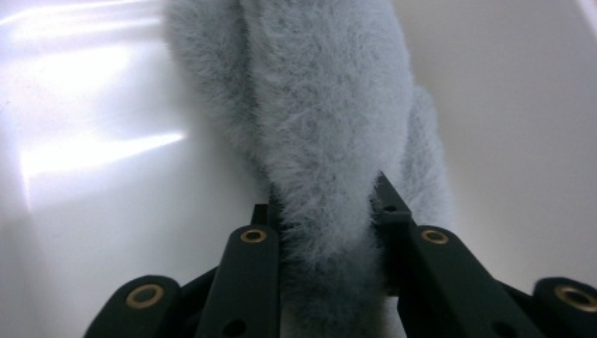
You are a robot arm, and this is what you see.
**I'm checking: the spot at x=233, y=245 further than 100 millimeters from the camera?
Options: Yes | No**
No

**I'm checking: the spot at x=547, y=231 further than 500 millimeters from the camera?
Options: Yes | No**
No

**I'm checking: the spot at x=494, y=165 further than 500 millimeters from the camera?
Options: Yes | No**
No

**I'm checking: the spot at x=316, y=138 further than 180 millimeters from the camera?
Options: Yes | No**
No

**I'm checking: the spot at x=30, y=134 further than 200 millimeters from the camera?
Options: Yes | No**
No

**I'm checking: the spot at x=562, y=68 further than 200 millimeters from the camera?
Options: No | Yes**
Yes

